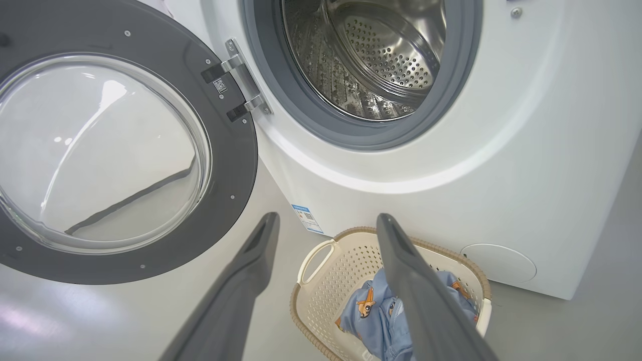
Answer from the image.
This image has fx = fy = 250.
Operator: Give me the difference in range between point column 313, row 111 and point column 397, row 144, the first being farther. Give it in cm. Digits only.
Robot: 6.8
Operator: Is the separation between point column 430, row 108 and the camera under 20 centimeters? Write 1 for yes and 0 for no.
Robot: 0
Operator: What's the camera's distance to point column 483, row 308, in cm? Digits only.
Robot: 29.1
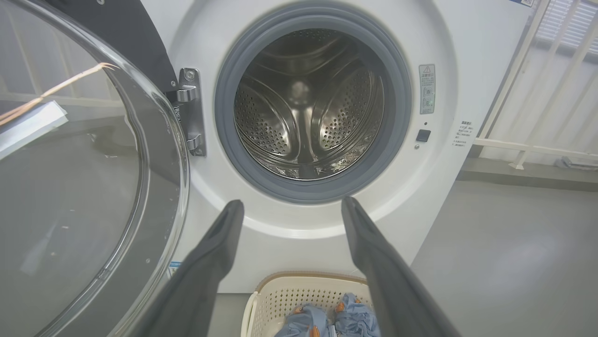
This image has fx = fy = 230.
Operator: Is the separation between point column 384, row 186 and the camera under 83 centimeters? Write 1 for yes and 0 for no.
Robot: 1
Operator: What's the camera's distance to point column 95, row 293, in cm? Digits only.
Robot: 23.2
